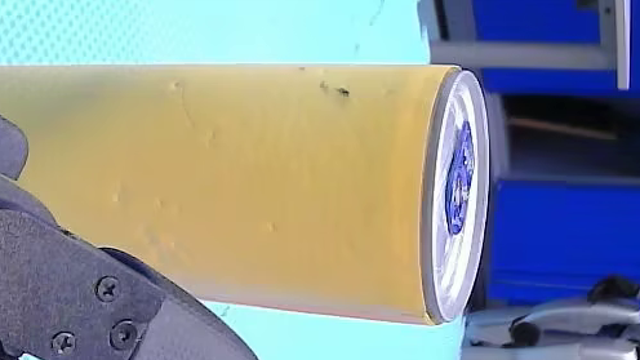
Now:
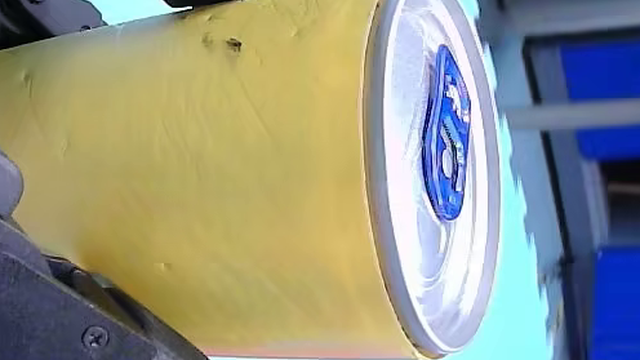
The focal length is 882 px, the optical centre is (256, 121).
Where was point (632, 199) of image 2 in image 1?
[536, 135]
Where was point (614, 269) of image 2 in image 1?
[514, 200]
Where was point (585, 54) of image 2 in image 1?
out of view
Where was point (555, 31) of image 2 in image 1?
out of view
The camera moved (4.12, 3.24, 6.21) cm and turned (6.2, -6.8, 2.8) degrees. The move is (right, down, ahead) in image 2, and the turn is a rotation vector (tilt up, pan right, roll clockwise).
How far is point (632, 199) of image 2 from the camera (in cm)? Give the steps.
Match in image 1: (536, 135)
Lens distortion: too large to triangulate
Estimated depth ≈ 335.9 cm
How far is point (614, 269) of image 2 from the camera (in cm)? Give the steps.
Match in image 1: (514, 200)
Lens distortion: too large to triangulate
Estimated depth ≈ 310.7 cm
